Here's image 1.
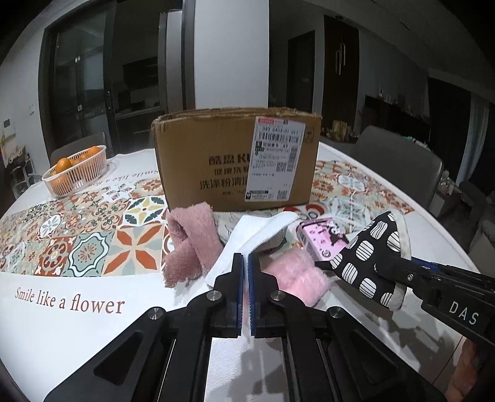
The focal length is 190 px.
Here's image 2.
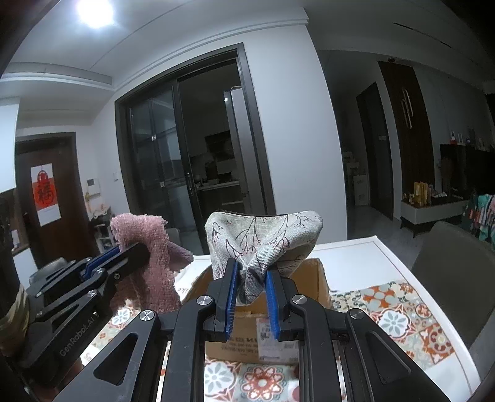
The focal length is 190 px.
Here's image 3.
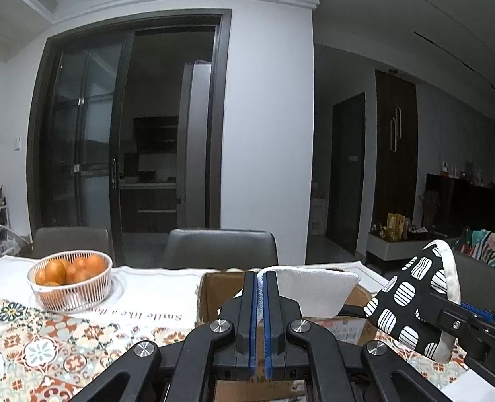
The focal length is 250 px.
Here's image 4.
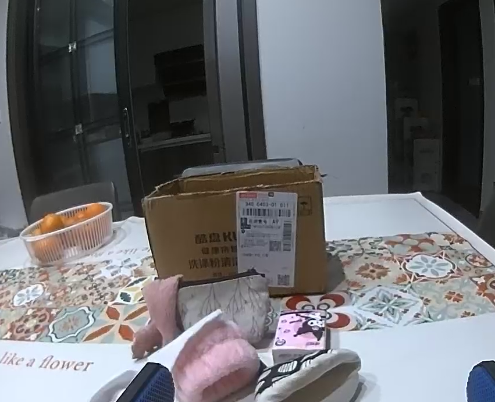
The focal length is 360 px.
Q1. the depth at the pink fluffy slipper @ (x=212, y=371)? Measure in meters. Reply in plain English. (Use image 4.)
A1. 0.279 meters from the camera.

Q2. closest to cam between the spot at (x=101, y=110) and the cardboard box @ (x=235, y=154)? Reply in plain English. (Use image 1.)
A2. The cardboard box @ (x=235, y=154).

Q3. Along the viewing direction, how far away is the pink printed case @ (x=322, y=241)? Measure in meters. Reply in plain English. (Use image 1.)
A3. Close to 0.210 meters.

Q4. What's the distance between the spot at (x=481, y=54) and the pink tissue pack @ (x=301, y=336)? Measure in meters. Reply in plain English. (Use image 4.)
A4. 3.046 meters

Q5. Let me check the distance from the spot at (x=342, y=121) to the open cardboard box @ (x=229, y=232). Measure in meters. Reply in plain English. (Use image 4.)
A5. Best guess: 1.350 meters.

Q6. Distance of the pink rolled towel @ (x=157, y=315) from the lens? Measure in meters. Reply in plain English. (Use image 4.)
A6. 0.359 meters or so.

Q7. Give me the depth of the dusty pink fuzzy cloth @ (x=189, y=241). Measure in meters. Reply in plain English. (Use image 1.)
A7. Close to 0.191 meters.

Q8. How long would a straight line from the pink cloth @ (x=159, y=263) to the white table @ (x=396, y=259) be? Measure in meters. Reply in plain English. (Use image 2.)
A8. They're about 0.629 meters apart.

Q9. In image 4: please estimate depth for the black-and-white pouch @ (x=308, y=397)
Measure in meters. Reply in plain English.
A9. It's roughly 0.250 meters from the lens.

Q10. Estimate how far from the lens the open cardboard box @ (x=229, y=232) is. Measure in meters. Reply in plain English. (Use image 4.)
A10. That's 0.448 meters.

